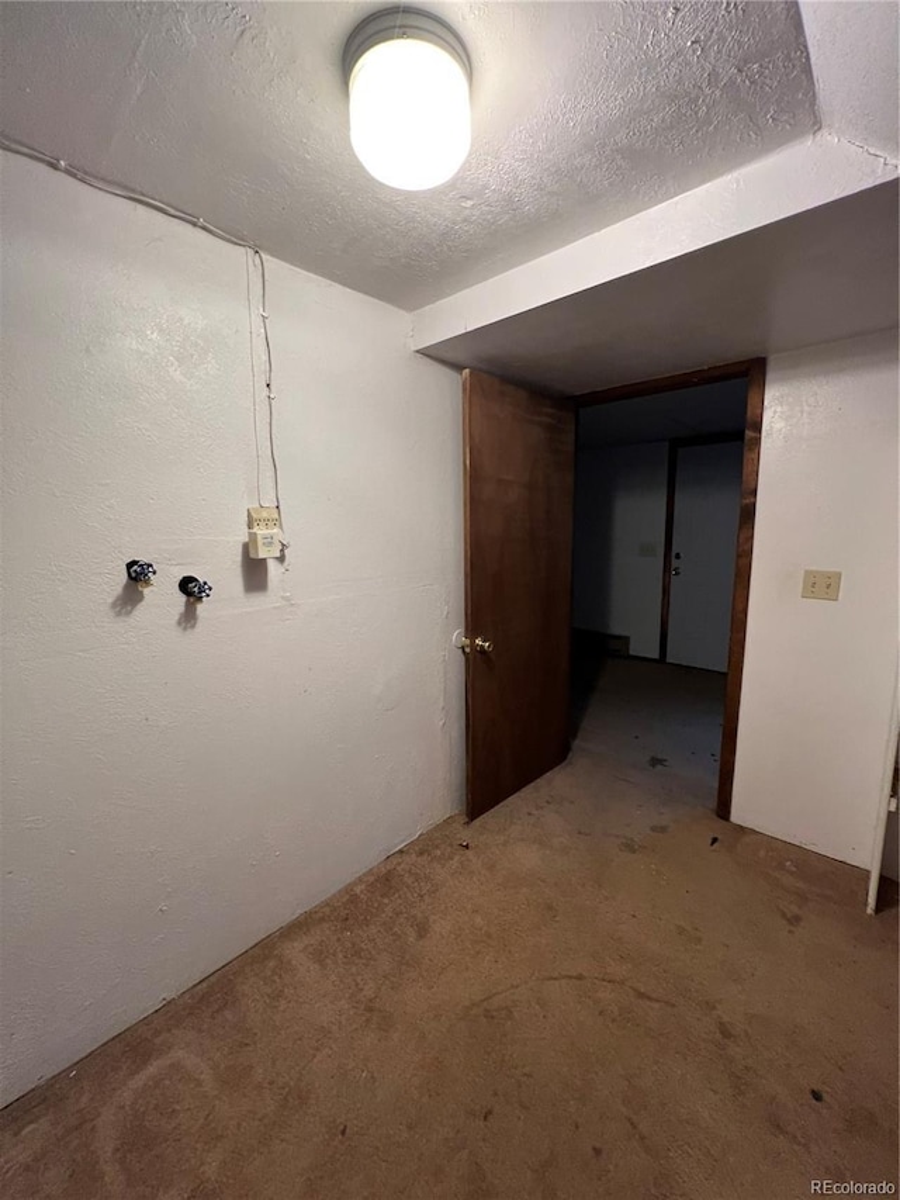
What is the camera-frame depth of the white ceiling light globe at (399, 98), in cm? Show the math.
Opposite edges: (404, 5), (404, 192)
Physical size parallel to the image plane ≈ 30.9 cm
Size in pixels = 192 - 5 = 187 px
Focal length ≈ 490 px
Distance from the camera = focal length · physical size / size in pixels = 490 · 30.9 / 187 = 81.0 cm
